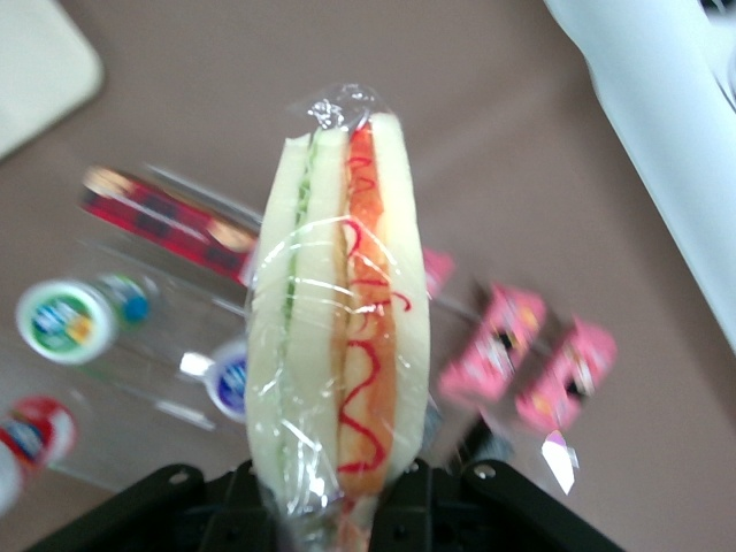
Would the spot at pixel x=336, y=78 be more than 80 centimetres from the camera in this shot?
no
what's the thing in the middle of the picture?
a plastic-wrapped sandwich
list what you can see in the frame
A wrapped sandwich, black gripper fingers, pink candy-like packets, a red and black checked package, and some small round-topped containers.
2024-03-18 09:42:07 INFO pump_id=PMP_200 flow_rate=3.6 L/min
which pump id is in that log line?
The pump id is PMP_200.
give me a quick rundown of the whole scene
A black gripper is at the bottom of the frame with a plastic-wrapped sandwich in front of it. Behind it, blurry small packages and containers are spread over a brownish-grey surface. Parts of white objects show in the upper corners.
